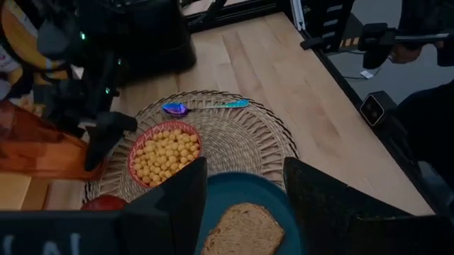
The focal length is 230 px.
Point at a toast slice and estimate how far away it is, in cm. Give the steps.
Pixel: (246, 234)
Edges: (213, 229), (282, 229)
Apparent size = 282 − 213 = 69 px
Real size ≈ 9.4 cm
Depth = focal length × real size ÷ apparent size = 230 × 9.4 ÷ 69 = 31.3 cm
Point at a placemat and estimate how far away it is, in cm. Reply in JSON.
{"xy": [248, 144], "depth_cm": 41.7}
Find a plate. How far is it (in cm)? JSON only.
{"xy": [235, 188], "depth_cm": 35.7}
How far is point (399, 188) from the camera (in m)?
0.34
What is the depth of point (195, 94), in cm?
50.9
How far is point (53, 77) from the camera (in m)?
0.47
